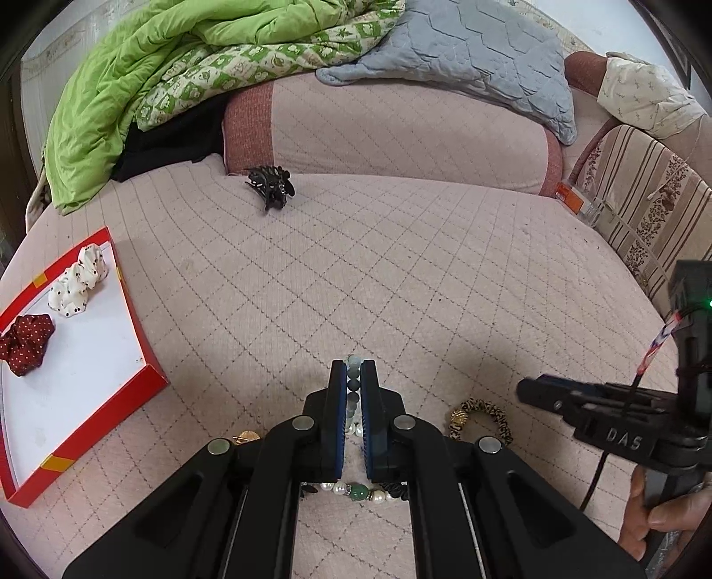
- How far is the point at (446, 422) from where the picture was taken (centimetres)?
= 18.7
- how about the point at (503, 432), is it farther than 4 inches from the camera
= Yes.
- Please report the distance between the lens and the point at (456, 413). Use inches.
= 7.4
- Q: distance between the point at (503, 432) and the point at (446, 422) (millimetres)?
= 52
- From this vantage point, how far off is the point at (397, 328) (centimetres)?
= 23.9
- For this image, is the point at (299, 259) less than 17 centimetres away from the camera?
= No.
